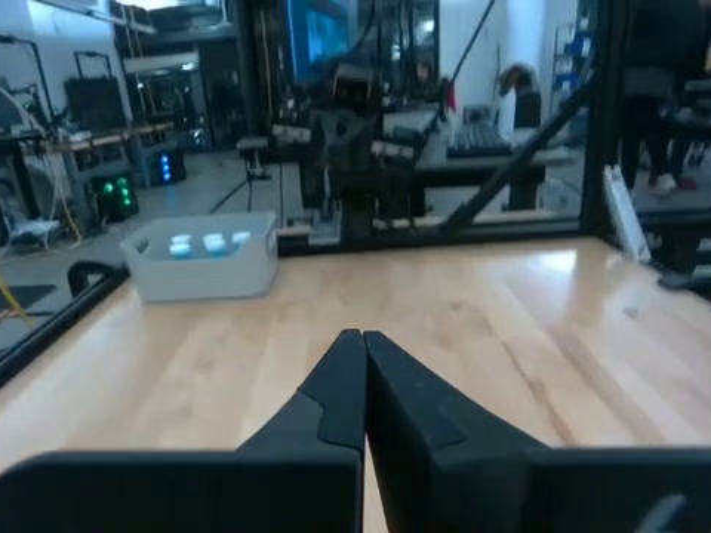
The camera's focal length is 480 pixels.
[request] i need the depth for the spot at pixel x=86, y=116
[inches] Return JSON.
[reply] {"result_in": 173.9}
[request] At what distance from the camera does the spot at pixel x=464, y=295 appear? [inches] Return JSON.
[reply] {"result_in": 22.9}
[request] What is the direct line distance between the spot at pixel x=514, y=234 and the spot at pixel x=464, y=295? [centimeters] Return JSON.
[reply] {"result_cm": 22.7}
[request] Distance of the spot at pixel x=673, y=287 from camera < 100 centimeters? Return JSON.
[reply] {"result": true}
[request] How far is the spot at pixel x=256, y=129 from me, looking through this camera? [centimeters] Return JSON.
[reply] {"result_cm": 118.5}
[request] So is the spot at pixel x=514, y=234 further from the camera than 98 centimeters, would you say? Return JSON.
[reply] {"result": false}
